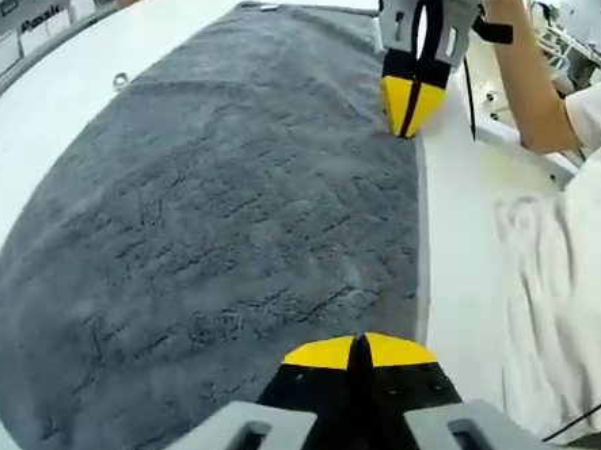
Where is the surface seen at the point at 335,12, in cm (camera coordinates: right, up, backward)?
(4.7, 39.8, -43.0)

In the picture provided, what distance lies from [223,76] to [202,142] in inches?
4.48

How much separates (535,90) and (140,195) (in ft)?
1.539

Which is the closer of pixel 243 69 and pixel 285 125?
pixel 285 125

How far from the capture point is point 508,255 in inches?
8.59

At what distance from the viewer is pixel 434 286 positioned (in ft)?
0.471

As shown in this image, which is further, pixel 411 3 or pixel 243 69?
pixel 243 69

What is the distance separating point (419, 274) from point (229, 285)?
0.102 meters

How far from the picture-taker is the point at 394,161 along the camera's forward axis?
0.193 m

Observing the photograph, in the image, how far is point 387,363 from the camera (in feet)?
0.264

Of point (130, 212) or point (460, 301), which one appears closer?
point (460, 301)

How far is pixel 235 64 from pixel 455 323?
0.324 m

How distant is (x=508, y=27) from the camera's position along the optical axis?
16.4cm

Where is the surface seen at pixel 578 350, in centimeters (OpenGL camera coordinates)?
(23.0, -11.8, -14.0)

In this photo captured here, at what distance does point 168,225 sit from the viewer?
0.531 feet

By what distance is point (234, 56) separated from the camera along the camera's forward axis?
0.301m

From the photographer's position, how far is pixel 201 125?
21.8 cm

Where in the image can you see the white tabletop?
(18, 149)
